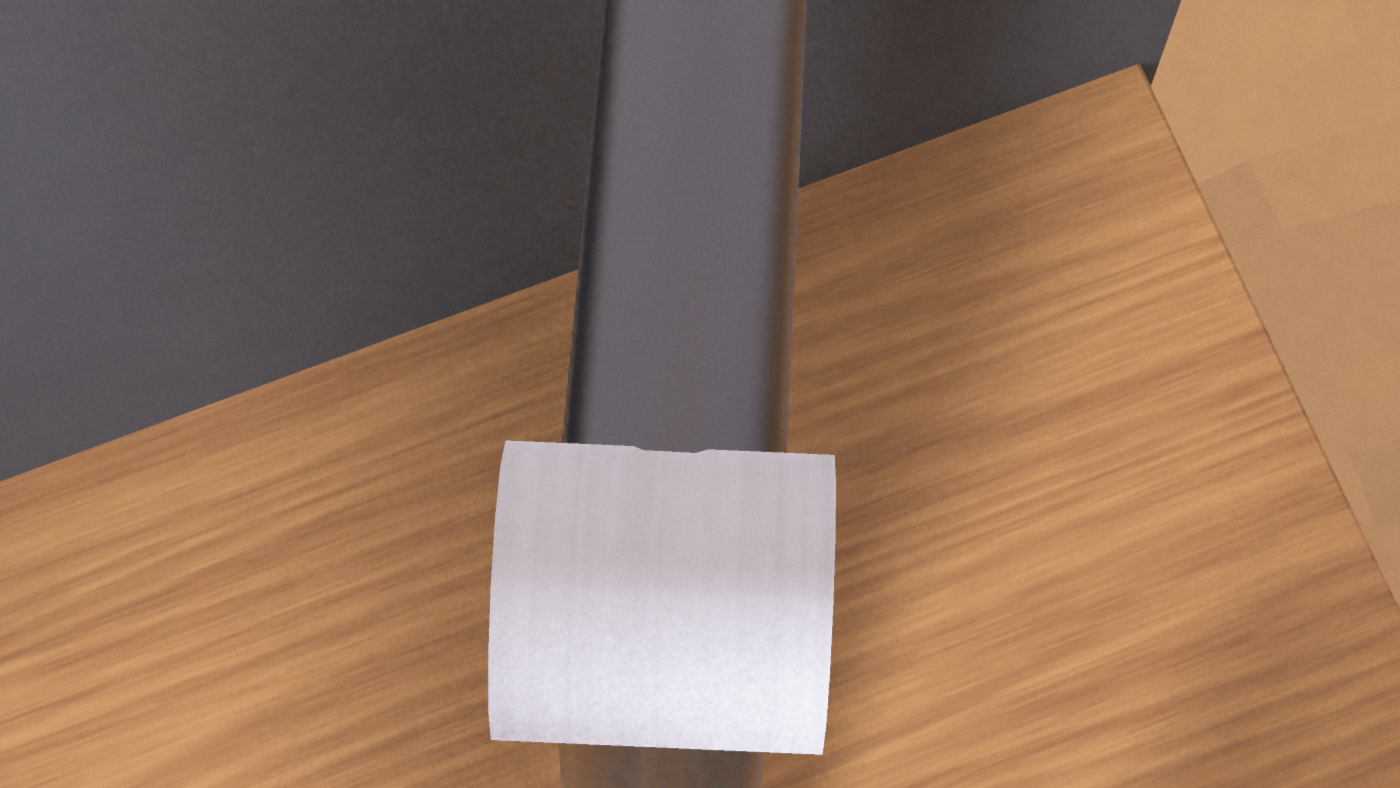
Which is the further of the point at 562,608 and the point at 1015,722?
the point at 1015,722

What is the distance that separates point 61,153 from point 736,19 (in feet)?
1.436

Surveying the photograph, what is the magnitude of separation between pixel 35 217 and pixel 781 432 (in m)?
0.532

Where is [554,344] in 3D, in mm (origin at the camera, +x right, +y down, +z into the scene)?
(-62, -21, 1392)

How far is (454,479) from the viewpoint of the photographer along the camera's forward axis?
54.06 inches

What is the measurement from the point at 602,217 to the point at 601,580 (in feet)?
0.340

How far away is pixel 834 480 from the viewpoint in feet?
2.113

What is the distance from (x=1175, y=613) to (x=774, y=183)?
687mm

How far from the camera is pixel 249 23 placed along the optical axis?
1.070 meters

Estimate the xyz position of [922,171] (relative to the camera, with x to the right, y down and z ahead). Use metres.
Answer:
(0.096, -0.096, 1.419)

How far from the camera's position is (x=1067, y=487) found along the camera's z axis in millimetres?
1375

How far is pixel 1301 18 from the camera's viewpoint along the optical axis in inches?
93.58

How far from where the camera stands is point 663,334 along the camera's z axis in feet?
2.207

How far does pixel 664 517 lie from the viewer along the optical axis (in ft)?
2.086

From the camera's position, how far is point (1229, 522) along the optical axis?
4.497 ft

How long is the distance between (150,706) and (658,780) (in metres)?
0.686

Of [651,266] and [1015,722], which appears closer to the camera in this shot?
[651,266]

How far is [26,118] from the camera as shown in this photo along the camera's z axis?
42.18 inches

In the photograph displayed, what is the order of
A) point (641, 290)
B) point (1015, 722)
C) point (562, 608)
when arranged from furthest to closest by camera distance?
point (1015, 722) → point (641, 290) → point (562, 608)

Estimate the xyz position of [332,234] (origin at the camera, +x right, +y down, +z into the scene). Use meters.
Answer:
(-0.142, -0.062, 1.262)

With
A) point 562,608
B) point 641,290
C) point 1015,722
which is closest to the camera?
point 562,608

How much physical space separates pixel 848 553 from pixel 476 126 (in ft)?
0.867

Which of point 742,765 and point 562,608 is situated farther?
point 742,765
